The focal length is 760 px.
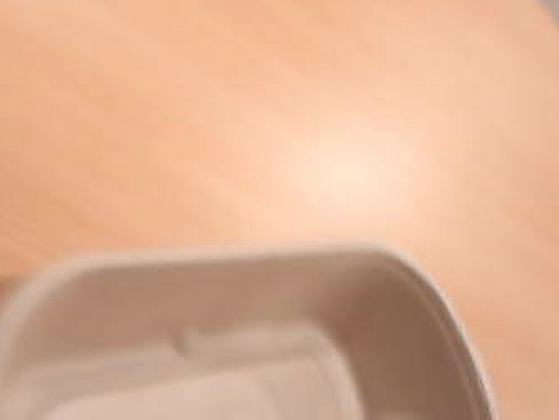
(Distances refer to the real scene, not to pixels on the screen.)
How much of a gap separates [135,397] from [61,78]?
0.423 ft

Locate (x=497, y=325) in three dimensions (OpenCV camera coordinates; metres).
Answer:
(0.106, 0.055, 0.388)

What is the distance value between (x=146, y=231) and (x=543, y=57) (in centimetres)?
34.6

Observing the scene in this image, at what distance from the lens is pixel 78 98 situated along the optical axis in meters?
0.303

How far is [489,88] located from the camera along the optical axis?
476 millimetres

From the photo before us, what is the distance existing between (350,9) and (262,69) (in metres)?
0.090

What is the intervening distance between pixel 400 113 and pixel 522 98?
11.8 cm

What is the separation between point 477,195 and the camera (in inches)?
16.68

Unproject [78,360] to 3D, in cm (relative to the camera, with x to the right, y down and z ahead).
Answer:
(-6.9, 5.1, 26.1)

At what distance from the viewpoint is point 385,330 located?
325 mm

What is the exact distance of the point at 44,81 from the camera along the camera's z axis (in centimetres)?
29.7

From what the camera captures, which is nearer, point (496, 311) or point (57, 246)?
point (57, 246)

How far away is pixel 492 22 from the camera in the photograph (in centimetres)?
51.1

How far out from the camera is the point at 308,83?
38.5 centimetres

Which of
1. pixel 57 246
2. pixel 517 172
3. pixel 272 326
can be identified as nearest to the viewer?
pixel 57 246

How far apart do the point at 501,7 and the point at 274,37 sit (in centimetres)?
21.5

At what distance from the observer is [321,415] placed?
0.309m

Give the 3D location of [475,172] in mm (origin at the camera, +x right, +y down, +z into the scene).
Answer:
(109, -21, 432)

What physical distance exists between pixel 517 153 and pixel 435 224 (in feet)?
0.329

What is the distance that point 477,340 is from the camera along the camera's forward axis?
37.6cm

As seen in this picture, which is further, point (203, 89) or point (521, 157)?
point (521, 157)

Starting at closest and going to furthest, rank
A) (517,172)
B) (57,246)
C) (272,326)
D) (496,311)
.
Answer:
1. (57,246)
2. (272,326)
3. (496,311)
4. (517,172)

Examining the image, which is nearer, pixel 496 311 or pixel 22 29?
pixel 22 29
